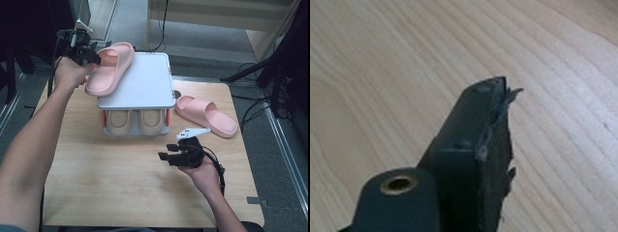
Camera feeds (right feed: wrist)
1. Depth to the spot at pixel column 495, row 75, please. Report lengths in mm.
~209 millimeters
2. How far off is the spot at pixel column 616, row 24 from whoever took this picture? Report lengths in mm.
~192 millimeters
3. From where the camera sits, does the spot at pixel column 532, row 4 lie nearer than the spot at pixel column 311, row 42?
yes
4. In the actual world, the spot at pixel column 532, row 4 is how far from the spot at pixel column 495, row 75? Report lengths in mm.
~44 millimeters
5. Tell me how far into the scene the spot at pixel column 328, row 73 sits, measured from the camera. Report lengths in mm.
~254 millimeters
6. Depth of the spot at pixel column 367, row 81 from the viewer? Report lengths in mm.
~240 millimeters
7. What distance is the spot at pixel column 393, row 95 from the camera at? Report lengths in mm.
~229 millimeters
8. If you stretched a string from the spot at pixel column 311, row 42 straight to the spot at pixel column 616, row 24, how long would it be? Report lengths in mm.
~178 millimeters
